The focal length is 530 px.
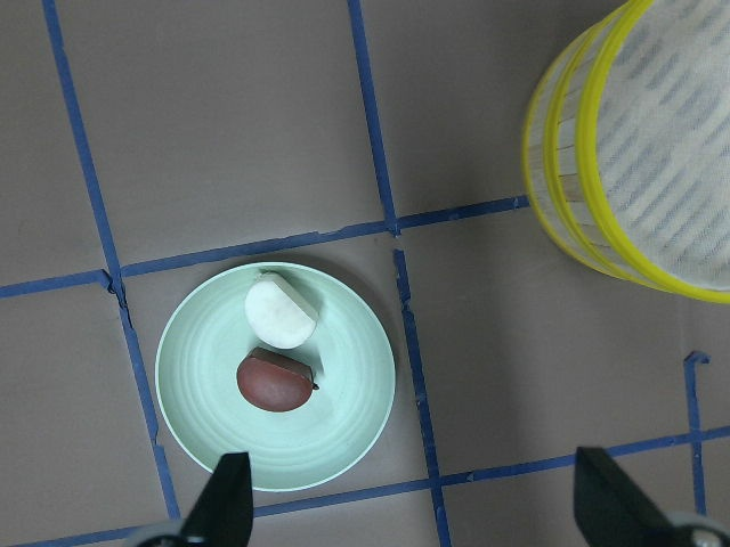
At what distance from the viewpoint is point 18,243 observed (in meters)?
0.448

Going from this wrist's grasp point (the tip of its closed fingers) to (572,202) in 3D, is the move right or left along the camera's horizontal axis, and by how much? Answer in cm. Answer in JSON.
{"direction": "right", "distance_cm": 12.9}

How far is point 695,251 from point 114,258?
17.75 inches

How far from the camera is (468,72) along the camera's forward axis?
0.433 metres

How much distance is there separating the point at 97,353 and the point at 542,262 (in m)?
0.396

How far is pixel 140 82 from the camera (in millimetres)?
432

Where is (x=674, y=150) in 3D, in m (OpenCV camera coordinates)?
(0.208, -0.085, 0.358)

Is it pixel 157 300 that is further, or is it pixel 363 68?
pixel 157 300

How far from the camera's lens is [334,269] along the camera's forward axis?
1.501ft

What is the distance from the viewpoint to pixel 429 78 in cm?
43.3

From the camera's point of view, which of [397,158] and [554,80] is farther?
[397,158]

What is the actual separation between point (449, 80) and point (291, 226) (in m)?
0.178

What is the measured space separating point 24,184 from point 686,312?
1.899ft

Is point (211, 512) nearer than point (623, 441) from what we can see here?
Yes

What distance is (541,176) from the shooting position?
40.2 cm

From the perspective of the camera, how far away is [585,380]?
18.61 inches

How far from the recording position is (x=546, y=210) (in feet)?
1.373

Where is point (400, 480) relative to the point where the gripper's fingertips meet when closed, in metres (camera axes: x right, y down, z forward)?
(0.018, 0.131, 0.325)

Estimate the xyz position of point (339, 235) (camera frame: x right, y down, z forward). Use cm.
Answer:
(-2.5, -3.5, 45.3)

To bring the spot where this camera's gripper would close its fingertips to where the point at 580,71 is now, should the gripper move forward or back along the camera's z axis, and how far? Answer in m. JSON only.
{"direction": "forward", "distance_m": 0.178}

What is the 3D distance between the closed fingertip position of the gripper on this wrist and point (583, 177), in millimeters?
245

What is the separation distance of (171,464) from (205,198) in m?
0.243

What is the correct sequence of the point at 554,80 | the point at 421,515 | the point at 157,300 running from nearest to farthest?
the point at 554,80 → the point at 157,300 → the point at 421,515

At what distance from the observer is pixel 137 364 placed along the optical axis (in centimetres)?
46.7

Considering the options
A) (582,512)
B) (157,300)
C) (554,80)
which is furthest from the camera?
(157,300)

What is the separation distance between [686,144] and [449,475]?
332 mm

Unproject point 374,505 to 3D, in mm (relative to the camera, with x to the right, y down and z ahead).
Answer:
(6, 212, 488)
